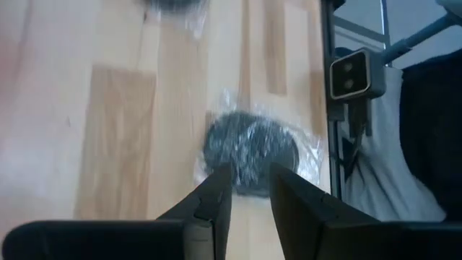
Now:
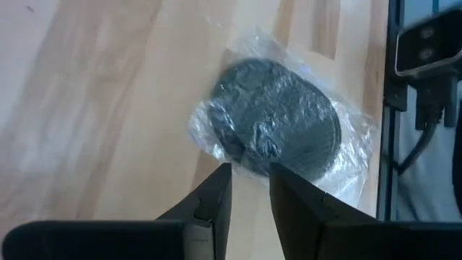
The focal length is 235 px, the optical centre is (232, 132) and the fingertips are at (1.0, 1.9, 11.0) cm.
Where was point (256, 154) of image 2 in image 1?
[241, 187]
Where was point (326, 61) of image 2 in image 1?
[281, 99]
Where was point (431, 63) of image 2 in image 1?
[353, 92]
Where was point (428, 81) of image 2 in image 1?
[353, 102]
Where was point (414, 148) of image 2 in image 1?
[351, 149]
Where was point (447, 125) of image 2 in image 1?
[367, 134]
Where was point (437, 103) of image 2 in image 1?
[361, 118]
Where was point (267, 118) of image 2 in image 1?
[245, 158]
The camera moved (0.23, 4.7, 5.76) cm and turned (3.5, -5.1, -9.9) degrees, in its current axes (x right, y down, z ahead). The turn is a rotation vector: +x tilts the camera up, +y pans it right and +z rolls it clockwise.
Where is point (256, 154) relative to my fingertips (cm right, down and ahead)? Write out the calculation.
Match in image 1: (241, 187)
Lens distortion: small
With the camera's turn undone = (241, 187) rotated by (-3.5, 5.1, 9.9) degrees = (251, 205)
Shift in y = 205 − 154 = 51 px
Pixels from centre = 205 − 132 = 73 px
Depth = (focal length × move down − pixels from centre × move ahead) / shift = (235 × 4.7 − 73 × 5.76) / 51 = (1104.5 − 420.48) / 51 = 684.02 / 51 = 13.4 cm
Right of the camera = (x − centre x) × depth / focal length = (256 − 232) × 13.4 / 235 = 1.4 cm
Down from the camera = (y − centre y) × depth / focal length = (154 − 132) × 13.4 / 235 = 1.3 cm
From the fingertips = (right, down, depth) − fingertips = (1.4, 1.3, 13.4) − (1.0, 1.9, 11.0) = (0.4, -0.6, 2.4) cm
Between the fingers? no
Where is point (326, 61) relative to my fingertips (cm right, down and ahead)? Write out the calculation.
Match in image 1: (281, 99)
Lens distortion: small
With the camera's turn undone = (281, 99) rotated by (-3.5, 5.1, 9.9) degrees = (307, 124)
Shift in y = 124 − 61 = 63 px
Pixels from centre = 124 − 132 = -8 px
Depth = (focal length × move down − pixels from centre × move ahead) / shift = (235 × 4.7 − (-8) × 5.76) / 63 = (1104.5 − (-46.08)) / 63 = 1150.58 / 63 = 18.3 cm
Right of the camera = (x − centre x) × depth / focal length = (326 − 232) × 18.3 / 235 = 7.3 cm
Down from the camera = (y − centre y) × depth / focal length = (61 − 132) × 18.3 / 235 = -5.5 cm
From the fingertips = (right, down, depth) − fingertips = (7.3, -5.5, 18.3) − (1.0, 1.9, 11.0) = (6.3, -7.4, 7.3) cm
Between the fingers? no
